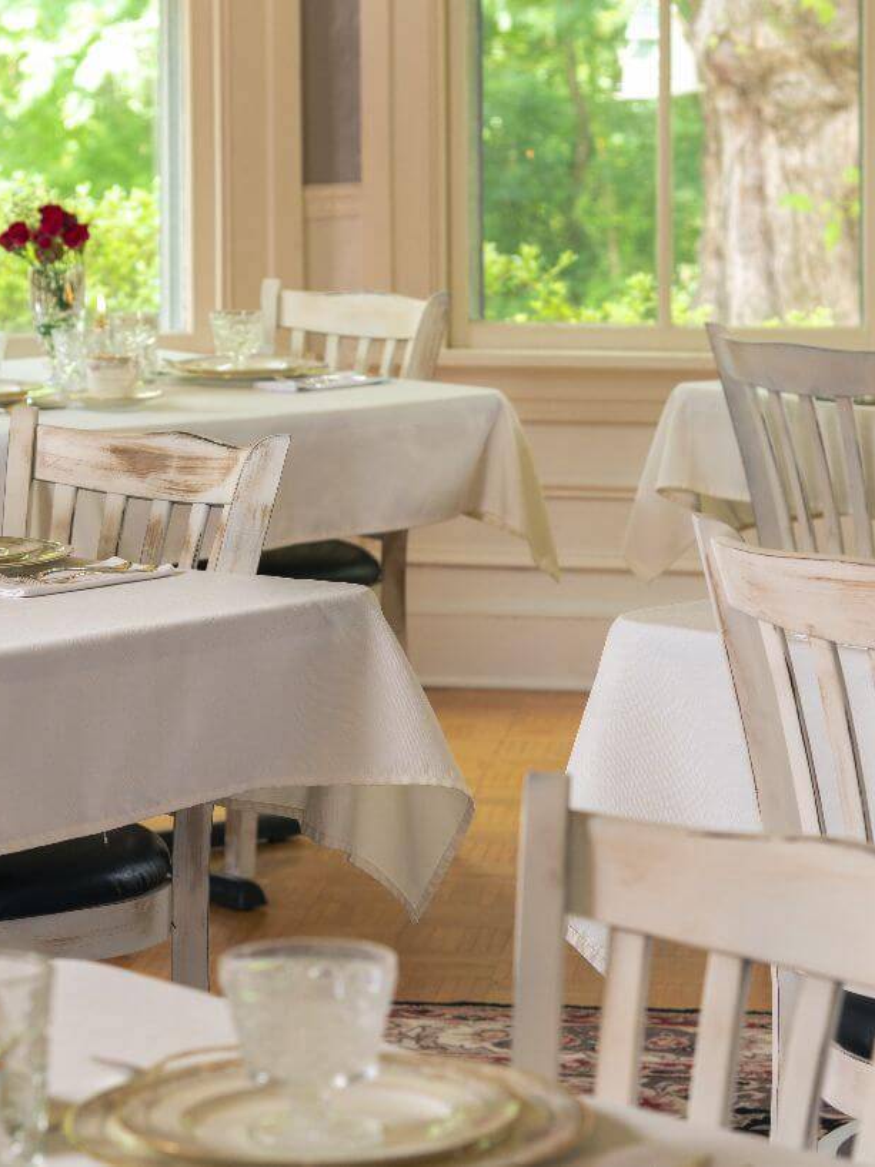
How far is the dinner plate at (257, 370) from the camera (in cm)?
453.9
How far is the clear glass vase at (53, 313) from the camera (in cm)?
428.5
